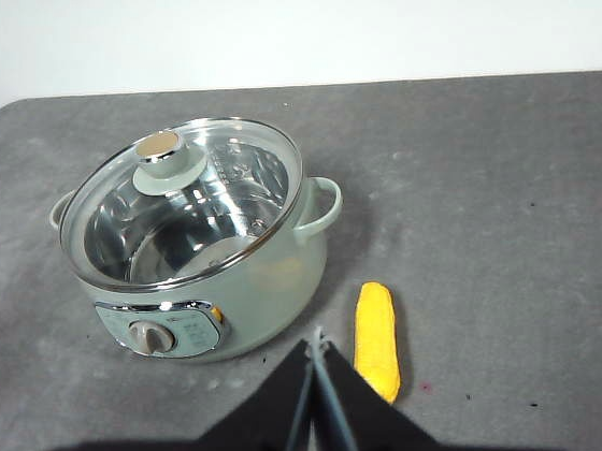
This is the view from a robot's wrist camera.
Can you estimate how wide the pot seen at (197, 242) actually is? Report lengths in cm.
21.6 centimetres
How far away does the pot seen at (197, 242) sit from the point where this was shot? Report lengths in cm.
56.4 centimetres
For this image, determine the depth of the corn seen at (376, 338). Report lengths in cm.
43.4 centimetres
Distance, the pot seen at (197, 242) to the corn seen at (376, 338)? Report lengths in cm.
25.0 centimetres
